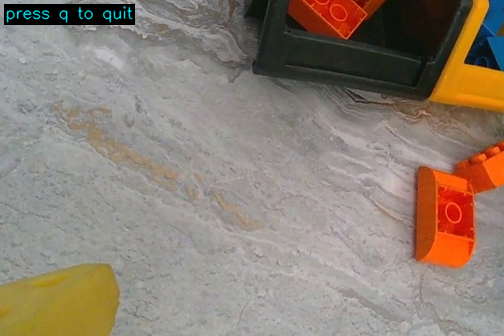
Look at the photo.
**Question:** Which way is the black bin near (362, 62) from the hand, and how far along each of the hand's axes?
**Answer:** 3.0 cm to the right; 1.1 cm up; 16.5 cm forward

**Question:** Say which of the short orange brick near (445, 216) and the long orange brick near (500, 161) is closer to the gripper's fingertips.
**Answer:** the short orange brick

